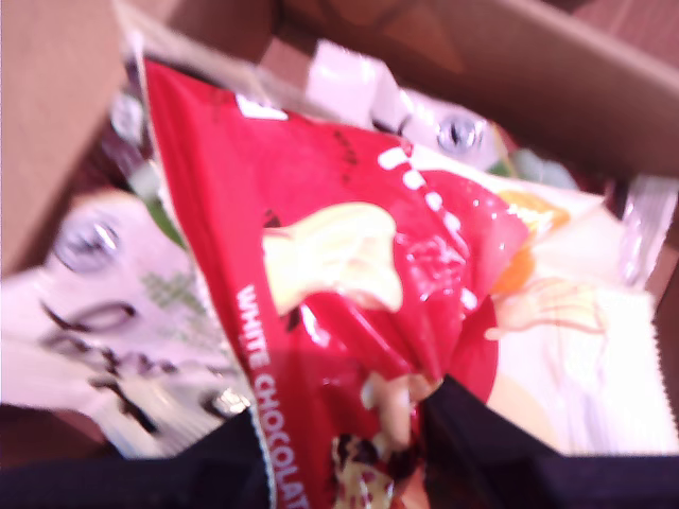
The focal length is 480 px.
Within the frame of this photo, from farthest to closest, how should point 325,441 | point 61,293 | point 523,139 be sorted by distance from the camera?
point 523,139, point 61,293, point 325,441

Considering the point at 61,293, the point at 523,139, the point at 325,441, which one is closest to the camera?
the point at 325,441

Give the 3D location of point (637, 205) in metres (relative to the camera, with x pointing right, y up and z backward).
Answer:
(0.115, 0.022, -0.191)

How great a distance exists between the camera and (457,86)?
19.3cm

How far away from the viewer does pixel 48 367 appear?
0.143 metres

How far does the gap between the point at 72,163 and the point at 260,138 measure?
0.092m

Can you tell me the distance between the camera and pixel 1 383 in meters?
0.137

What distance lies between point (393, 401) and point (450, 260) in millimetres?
31

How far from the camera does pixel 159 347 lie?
0.483 feet

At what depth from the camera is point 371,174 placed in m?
0.101

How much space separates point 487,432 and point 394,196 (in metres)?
0.048

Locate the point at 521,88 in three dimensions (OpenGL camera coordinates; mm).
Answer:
(64, 63, -178)

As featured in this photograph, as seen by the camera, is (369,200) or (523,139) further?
(523,139)

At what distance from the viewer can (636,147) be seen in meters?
0.177

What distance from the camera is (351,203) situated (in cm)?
9.5

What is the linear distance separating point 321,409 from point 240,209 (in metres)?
0.039

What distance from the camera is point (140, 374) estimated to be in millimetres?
146

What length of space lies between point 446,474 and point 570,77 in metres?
0.136

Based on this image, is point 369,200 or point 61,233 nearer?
point 369,200

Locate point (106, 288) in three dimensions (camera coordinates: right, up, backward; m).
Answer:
(-0.072, -0.009, -0.145)

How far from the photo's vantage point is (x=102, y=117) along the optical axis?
158 millimetres

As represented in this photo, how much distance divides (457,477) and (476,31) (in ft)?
0.469

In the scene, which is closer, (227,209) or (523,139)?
(227,209)
